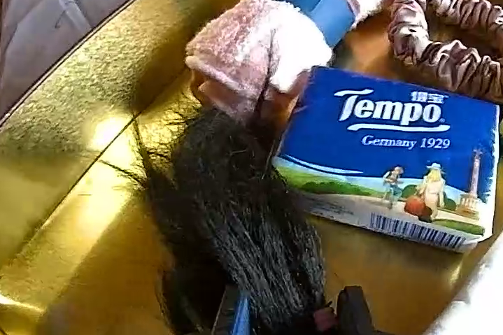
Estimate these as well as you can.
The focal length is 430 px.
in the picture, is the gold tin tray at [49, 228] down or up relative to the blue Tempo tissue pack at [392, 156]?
Down.
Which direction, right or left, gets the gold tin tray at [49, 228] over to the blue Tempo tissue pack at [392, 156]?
Right.
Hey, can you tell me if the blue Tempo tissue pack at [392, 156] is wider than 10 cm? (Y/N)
N.
